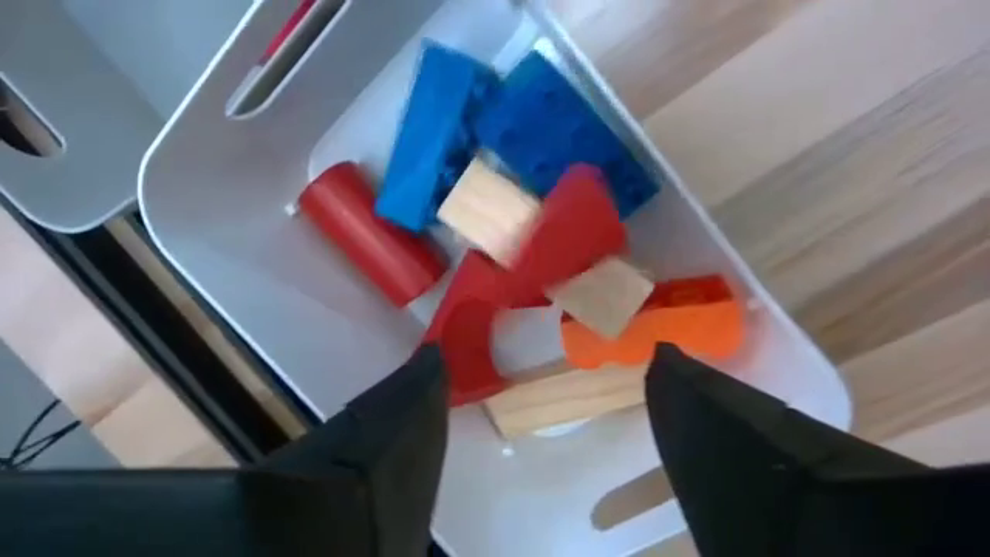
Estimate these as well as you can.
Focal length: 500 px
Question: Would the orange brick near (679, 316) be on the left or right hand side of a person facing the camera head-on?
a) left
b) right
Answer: a

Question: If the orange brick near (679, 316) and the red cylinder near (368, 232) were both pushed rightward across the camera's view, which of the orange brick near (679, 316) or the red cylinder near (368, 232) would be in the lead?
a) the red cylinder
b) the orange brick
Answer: b

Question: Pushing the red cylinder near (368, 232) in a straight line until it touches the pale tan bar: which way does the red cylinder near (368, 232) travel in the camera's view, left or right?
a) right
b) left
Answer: a

